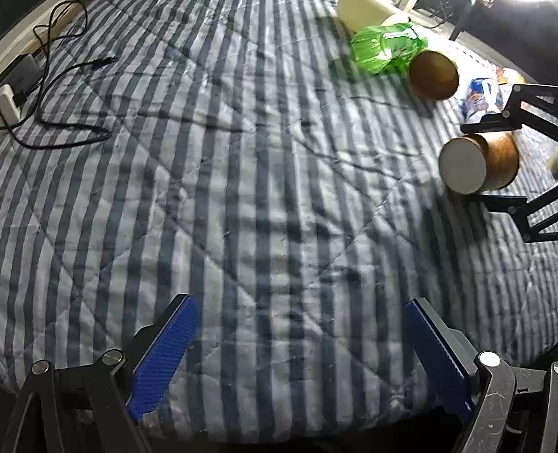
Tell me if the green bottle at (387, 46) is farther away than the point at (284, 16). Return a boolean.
false
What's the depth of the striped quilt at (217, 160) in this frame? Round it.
about 22 cm
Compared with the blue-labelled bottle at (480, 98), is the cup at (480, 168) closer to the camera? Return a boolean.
true
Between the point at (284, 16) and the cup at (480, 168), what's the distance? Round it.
about 35 cm
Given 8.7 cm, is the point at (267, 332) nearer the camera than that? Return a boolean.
false
